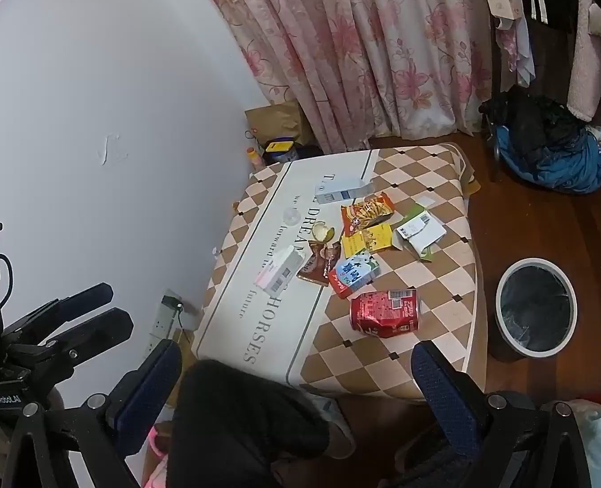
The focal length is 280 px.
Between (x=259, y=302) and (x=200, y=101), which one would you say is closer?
(x=259, y=302)

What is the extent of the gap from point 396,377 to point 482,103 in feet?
4.19

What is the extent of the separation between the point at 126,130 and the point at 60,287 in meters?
0.56

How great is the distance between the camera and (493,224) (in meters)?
0.87

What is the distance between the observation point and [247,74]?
118.0cm

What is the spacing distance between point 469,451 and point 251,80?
149.4 cm

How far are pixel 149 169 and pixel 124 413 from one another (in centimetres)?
98.9

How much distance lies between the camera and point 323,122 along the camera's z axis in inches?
43.87

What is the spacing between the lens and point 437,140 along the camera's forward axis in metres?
1.21

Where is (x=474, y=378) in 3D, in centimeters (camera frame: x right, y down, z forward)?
(27.1, 20.1, 32.5)

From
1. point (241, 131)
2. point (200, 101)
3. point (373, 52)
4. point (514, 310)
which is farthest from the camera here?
point (241, 131)

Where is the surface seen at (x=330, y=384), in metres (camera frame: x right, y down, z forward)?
(0.050, 0.231, 0.411)

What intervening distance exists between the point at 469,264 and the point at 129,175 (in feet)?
3.23

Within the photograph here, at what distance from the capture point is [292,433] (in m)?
0.49

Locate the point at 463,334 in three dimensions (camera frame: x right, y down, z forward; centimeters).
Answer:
(26.2, 14.0, 36.9)

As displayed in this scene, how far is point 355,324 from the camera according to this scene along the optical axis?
16.00 inches

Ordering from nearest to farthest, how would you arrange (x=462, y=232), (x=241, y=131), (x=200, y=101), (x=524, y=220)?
1. (x=462, y=232)
2. (x=524, y=220)
3. (x=200, y=101)
4. (x=241, y=131)

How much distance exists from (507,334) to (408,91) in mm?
1090

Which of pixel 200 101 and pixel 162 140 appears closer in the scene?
pixel 162 140

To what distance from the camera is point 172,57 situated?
88.5cm

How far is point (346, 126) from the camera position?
118.8 centimetres

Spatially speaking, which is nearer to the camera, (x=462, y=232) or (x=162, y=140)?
(x=462, y=232)

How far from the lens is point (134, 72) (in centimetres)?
74.0
